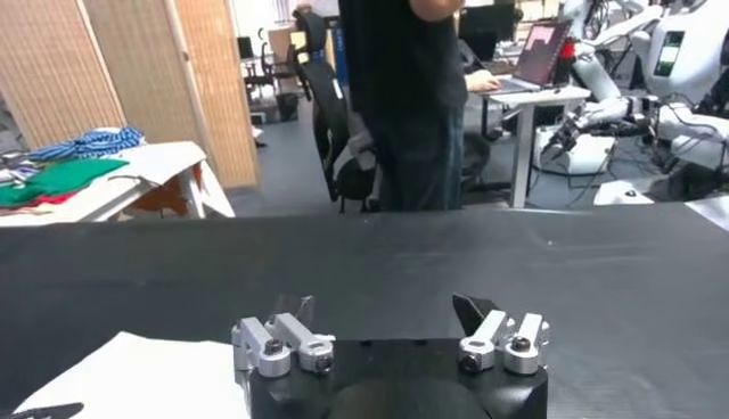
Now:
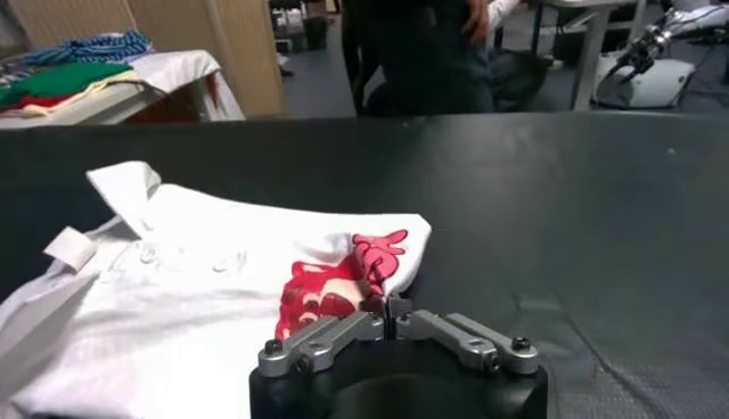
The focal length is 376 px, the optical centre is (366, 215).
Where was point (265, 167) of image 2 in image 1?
[257, 261]
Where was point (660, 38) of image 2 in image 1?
[578, 123]
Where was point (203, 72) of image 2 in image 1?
[191, 162]
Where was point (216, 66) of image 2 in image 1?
[203, 156]
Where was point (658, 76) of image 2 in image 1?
[588, 148]
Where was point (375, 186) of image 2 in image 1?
[342, 275]
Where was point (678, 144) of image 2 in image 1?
[557, 236]
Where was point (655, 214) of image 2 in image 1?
[533, 292]
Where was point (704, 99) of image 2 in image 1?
[627, 166]
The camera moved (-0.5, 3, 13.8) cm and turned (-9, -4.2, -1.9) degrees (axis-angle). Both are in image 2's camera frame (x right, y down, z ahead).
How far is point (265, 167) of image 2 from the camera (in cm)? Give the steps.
In image 1: (257, 261)
Lens distortion: small
Without the rotation = (257, 261) rotated by (9, 4.2, 1.9) degrees = (286, 198)
Disparity in y = 198 - 167 = 31 px
Pixels from centre = 198 - 215 = -17 px
Depth = (focal length * move down - pixels from centre * move ahead) / disparity = (376 * 3 - (-17) * 13.8) / 31 = (1128 - (-234.6)) / 31 = 1362.6 / 31 = 44.0 cm
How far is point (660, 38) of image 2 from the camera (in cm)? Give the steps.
In image 1: (578, 123)
Lens distortion: small
Without the rotation = (578, 123) rotated by (9, 4.2, 1.9) degrees = (633, 60)
Disparity in x = 633 - 660 = -27 px
Pixels from centre = 633 - 366 = 267 px
Depth = (focal length * move right - pixels from centre * move ahead) / disparity = (376 * (-0.5) - 267 * 13.8) / (-27) = (-188 - 3684.6) / (-27) = -3872.6 / (-27) = 143.4 cm
